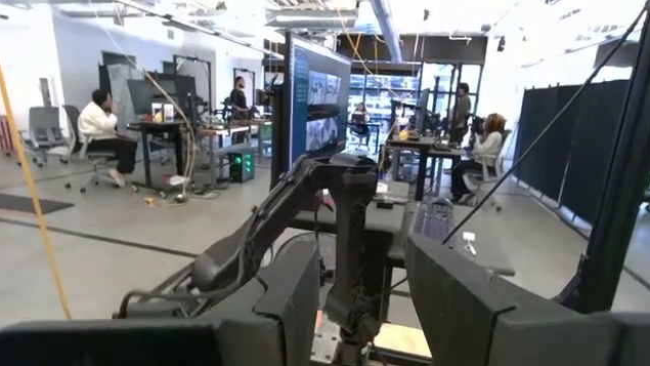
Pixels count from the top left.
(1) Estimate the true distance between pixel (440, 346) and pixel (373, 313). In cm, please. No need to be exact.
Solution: Around 60 centimetres.
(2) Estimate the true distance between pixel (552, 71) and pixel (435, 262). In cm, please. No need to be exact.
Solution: Around 582 centimetres.
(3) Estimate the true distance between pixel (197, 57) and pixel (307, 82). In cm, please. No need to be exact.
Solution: Around 481 centimetres.
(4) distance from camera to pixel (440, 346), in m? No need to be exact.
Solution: Around 0.08 metres.
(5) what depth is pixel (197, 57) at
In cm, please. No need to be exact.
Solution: Around 513 centimetres.
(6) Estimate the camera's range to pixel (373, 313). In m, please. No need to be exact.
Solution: Around 0.64 metres.
